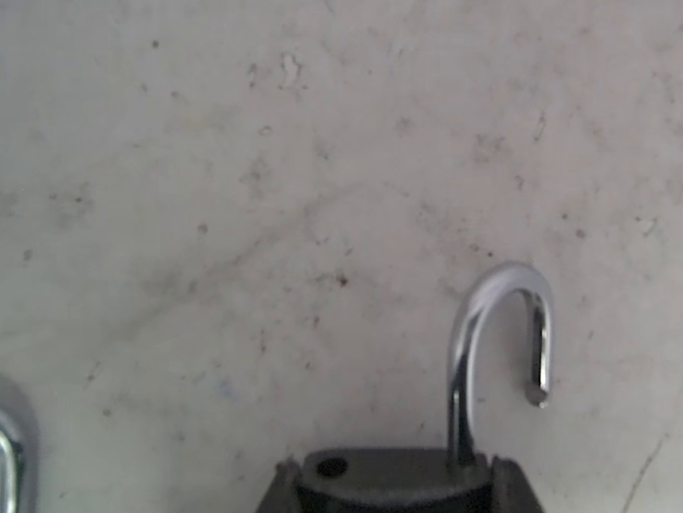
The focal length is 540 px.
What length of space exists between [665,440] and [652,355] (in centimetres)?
1.7

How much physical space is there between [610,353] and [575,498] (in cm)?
2.8

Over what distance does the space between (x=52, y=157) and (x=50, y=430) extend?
43 millimetres

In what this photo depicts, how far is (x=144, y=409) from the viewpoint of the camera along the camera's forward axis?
4.02 inches

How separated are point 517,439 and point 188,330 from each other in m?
0.065

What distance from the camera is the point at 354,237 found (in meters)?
0.100

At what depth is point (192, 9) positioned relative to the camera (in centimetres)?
9.2

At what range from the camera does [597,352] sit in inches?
4.16

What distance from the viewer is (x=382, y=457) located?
100 mm

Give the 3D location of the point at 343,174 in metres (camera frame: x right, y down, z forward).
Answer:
(0.001, -0.014, 0.098)

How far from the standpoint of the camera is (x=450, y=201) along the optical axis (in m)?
0.100

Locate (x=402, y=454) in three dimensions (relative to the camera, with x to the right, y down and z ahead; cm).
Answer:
(1.2, 3.3, 10.0)

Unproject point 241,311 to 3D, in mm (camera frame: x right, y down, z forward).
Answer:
(-17, 9, 101)

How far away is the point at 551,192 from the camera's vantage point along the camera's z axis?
0.329 feet

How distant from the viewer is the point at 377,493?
0.296 ft

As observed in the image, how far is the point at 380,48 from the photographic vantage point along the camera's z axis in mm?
95

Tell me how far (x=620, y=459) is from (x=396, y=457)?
0.158 feet

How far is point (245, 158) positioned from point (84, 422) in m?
0.050
